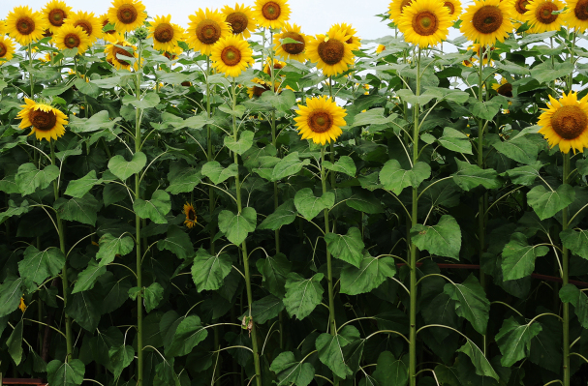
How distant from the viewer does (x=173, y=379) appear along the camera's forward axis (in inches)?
136

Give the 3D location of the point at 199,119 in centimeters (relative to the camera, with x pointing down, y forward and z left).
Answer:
(-36, 308, 47)

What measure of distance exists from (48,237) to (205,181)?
111 cm

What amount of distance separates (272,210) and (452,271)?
1.03m

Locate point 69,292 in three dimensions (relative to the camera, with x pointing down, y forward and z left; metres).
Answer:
(0.56, 3.54, 1.26)

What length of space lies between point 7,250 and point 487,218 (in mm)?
2838

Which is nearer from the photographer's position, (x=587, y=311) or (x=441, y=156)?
(x=587, y=311)

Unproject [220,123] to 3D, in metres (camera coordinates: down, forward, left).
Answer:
(-0.36, 3.19, 0.38)

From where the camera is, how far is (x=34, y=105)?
3229 mm

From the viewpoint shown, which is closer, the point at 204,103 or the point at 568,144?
the point at 568,144

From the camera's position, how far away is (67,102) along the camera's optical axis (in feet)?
11.9

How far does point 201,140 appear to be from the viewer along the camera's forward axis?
3.47 metres

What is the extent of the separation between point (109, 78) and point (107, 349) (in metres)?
1.50

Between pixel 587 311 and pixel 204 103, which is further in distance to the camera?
pixel 204 103

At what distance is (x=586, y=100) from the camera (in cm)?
295

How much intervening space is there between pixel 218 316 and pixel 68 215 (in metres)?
0.96

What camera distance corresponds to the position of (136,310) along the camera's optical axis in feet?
12.5

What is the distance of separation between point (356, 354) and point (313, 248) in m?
0.60

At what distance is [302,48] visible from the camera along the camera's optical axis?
3.49m

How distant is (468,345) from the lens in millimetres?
3143

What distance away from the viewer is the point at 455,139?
290 centimetres
